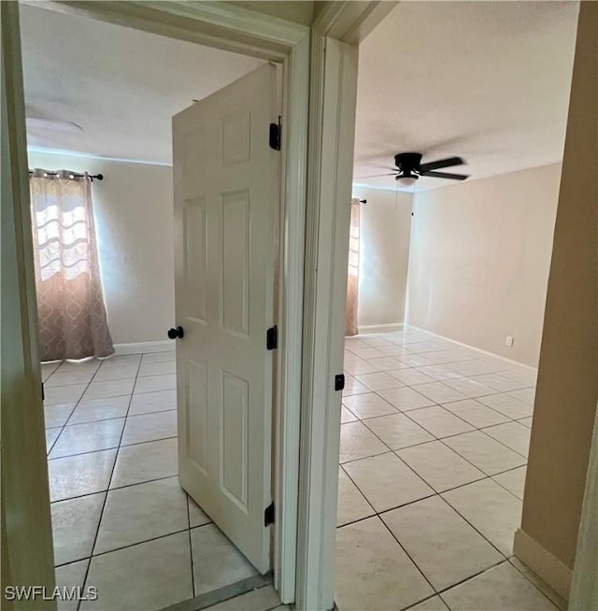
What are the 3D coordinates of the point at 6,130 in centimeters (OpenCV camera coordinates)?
(-63, -38, 79)

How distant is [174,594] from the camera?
1.42 m

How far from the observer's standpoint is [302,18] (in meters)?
1.12

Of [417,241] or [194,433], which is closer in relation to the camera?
[194,433]

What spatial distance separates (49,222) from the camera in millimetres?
3836

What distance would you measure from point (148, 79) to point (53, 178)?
2426mm

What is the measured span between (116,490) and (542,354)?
7.31 feet

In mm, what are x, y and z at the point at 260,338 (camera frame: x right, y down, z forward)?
(-145, 124, 1363)

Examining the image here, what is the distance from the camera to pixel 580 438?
1.37 meters

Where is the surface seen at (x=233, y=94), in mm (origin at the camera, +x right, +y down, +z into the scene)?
(-256, -820, 1419)

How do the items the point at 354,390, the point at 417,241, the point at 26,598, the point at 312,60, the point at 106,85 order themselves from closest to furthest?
1. the point at 26,598
2. the point at 312,60
3. the point at 106,85
4. the point at 354,390
5. the point at 417,241

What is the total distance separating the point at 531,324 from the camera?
4.11m

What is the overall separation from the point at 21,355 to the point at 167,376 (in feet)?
9.97

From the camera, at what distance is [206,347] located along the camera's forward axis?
168 centimetres

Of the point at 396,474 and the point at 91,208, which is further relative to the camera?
the point at 91,208

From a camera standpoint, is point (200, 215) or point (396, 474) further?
point (396, 474)

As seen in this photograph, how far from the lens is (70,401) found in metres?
3.11

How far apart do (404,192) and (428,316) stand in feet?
6.48

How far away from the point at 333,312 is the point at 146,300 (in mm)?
3833

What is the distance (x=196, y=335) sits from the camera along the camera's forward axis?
1739 mm

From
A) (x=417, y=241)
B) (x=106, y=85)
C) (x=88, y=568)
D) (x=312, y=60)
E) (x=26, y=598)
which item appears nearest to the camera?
(x=26, y=598)

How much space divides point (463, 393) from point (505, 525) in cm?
174

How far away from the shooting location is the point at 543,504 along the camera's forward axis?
154 centimetres
